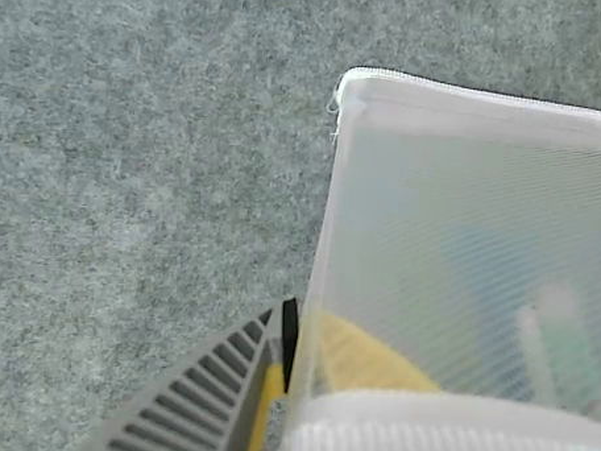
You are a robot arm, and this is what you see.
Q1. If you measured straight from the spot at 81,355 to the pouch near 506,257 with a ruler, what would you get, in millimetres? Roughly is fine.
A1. 174

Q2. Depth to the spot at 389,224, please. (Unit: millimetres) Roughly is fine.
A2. 180

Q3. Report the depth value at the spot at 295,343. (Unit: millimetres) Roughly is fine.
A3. 97

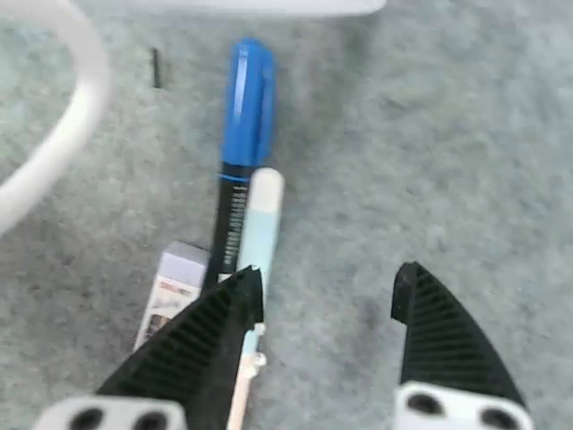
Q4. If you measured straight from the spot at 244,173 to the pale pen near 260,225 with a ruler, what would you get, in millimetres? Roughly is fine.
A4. 19

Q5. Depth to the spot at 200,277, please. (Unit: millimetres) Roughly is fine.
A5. 140

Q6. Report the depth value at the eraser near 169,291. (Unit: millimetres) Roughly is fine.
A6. 140

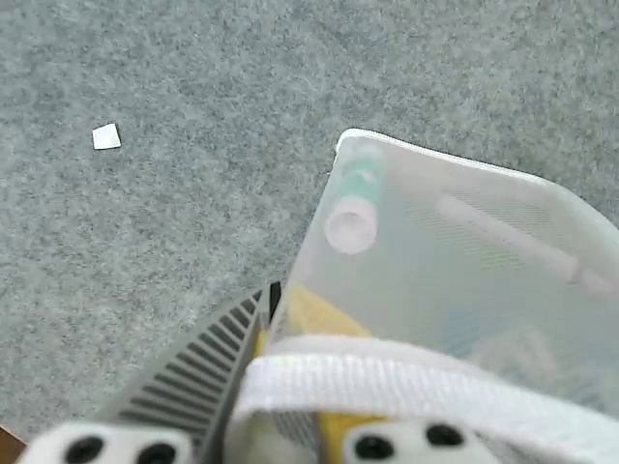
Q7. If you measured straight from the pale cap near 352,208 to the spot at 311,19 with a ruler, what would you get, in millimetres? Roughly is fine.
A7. 112

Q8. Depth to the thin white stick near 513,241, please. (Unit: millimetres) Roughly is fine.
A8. 189

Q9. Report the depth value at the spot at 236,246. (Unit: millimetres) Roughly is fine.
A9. 249

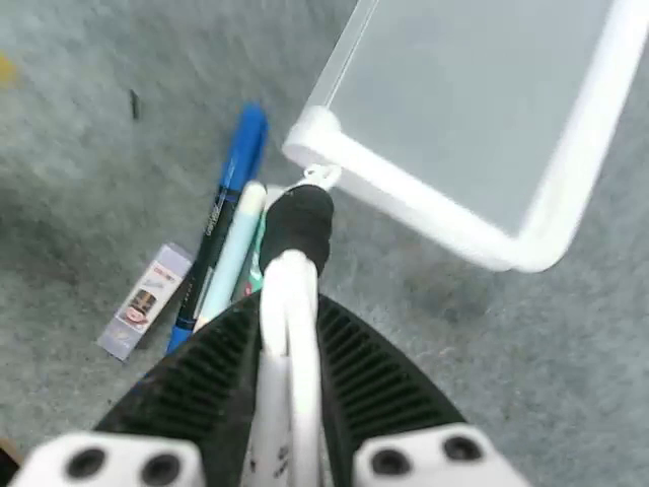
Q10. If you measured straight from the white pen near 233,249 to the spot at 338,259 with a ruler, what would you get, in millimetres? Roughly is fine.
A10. 53

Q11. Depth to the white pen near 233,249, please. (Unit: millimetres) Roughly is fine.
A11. 219

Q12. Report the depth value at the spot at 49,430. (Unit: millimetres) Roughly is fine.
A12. 235

